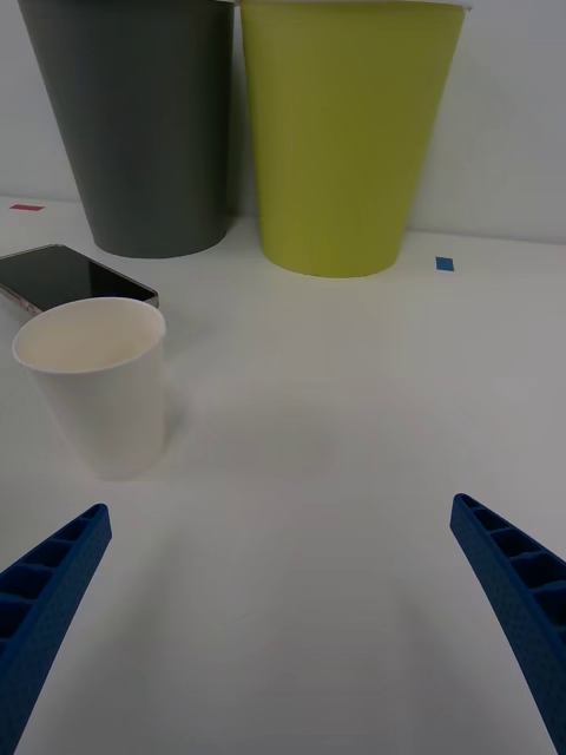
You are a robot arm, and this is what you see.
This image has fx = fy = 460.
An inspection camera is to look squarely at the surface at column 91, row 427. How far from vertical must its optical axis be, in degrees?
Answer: 83
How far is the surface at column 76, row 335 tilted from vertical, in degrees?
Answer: 5
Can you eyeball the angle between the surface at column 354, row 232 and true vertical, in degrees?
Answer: 4
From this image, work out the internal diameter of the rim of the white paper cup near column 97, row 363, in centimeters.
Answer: 6.7
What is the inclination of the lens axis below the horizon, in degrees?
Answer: 37
